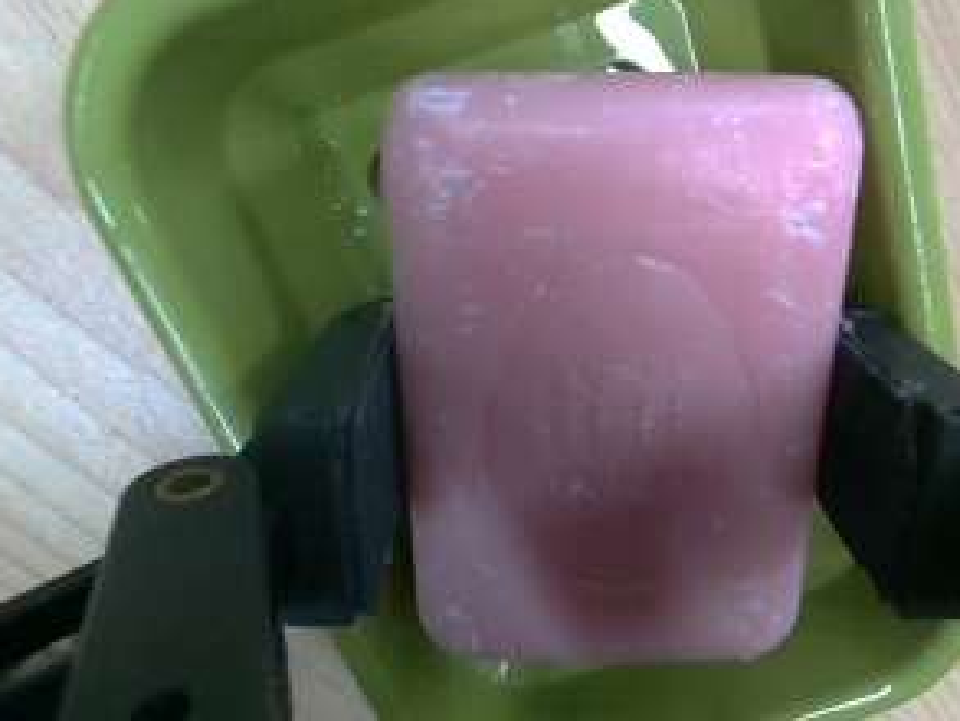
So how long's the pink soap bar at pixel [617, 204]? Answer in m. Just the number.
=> 0.066
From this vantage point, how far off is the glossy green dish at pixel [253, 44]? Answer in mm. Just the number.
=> 84
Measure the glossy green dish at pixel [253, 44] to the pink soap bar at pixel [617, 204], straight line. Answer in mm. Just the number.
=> 50
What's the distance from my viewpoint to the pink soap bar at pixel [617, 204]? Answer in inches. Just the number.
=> 2.7
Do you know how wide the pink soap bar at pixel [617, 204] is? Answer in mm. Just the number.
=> 47
